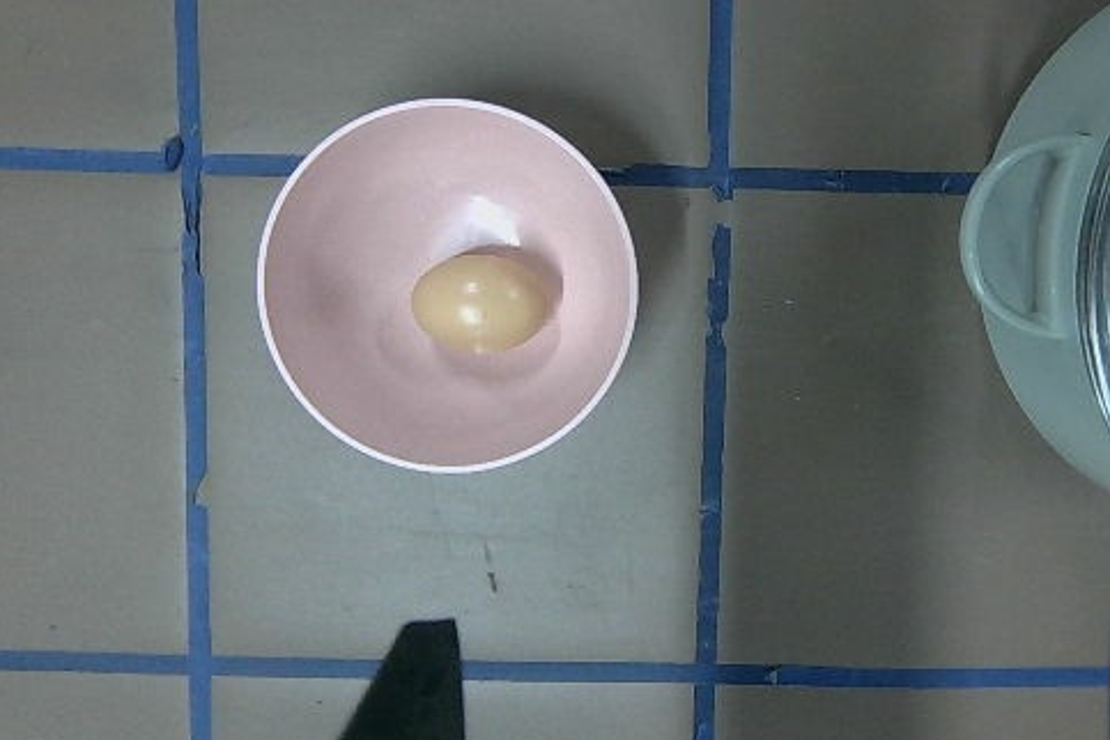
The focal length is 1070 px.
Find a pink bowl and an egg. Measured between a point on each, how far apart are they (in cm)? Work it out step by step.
Pink bowl: at (421, 182), depth ≈ 46.9 cm
Egg: at (483, 302), depth ≈ 44.8 cm
Offset in the image plane ≈ 6.1 cm
Depth offset = 46.9 − 44.8 = 2.1 cm
Total distance = √(offset in the image plane² + depth offset²) = √(6.1² + 2.1²) = 6.5 cm
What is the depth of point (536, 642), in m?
0.507
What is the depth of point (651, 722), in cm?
51.2
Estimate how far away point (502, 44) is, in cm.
47.8
